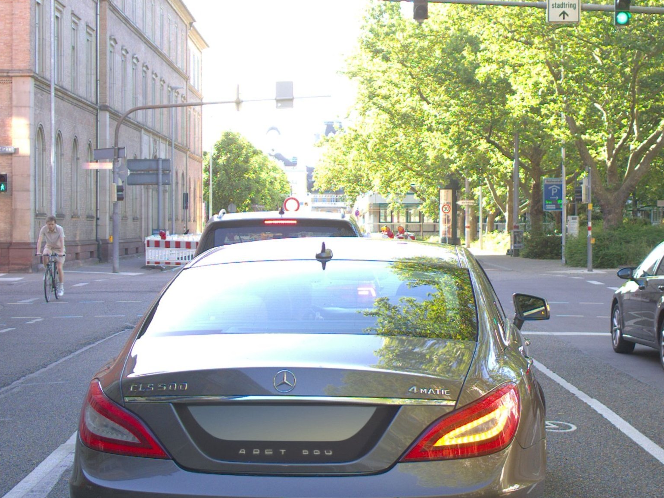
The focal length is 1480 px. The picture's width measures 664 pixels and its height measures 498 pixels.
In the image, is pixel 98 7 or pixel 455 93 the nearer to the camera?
pixel 98 7

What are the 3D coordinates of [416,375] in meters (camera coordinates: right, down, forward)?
(0.29, 0.43, 5.11)

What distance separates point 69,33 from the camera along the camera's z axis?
160ft

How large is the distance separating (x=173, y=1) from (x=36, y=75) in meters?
29.8

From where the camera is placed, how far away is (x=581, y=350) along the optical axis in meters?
18.5

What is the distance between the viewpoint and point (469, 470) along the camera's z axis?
5.11 metres

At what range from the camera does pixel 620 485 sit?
868 centimetres

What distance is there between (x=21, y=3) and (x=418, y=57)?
29.5 metres

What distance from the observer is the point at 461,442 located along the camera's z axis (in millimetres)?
5116

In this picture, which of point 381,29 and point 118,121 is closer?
point 118,121

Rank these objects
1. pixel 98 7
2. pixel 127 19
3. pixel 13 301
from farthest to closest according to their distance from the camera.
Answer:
pixel 127 19 > pixel 98 7 > pixel 13 301

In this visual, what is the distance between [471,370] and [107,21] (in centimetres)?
5234

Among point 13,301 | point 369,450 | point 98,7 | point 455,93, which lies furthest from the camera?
point 455,93

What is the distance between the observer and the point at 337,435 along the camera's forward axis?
5099 millimetres

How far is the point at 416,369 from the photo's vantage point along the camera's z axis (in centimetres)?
511

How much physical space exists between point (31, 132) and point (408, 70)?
2992cm

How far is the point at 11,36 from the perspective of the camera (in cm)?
4439

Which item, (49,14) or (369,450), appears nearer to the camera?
(369,450)

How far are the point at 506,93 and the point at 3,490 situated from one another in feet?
191

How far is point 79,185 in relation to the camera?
165 feet

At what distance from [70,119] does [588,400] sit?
125 feet

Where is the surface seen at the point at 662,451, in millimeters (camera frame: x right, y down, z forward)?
(2257, 1373, 10053)

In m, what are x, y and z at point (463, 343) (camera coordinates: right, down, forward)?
(0.49, 0.35, 5.52)
